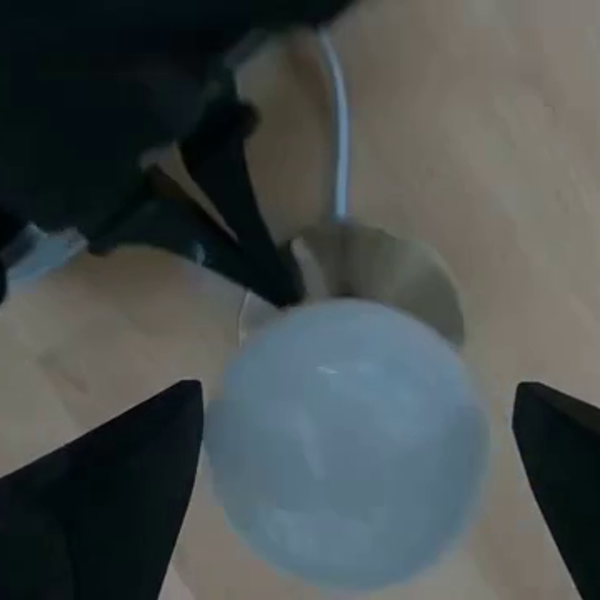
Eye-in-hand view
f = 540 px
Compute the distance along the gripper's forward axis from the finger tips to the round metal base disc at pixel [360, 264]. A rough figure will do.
13 cm
